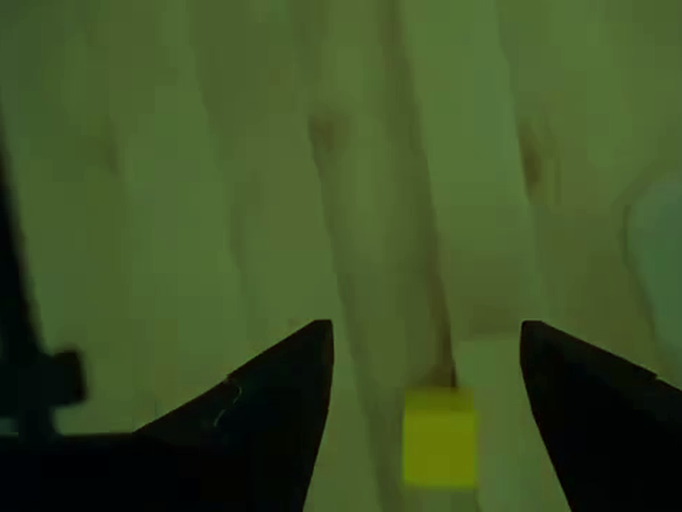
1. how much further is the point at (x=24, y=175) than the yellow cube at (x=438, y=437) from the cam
0.058 meters
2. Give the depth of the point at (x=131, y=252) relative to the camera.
0.231 meters
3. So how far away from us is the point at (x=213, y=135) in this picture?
0.223 meters
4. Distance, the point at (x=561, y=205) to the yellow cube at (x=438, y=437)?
0.113 meters
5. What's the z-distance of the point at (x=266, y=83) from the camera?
0.219 meters
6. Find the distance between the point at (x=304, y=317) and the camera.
0.216 meters
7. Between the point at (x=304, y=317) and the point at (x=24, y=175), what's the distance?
0.155 meters
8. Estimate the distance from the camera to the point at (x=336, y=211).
0.213 meters
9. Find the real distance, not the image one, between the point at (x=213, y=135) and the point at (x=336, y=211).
0.068 meters
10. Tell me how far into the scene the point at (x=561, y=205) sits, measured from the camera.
0.196 meters
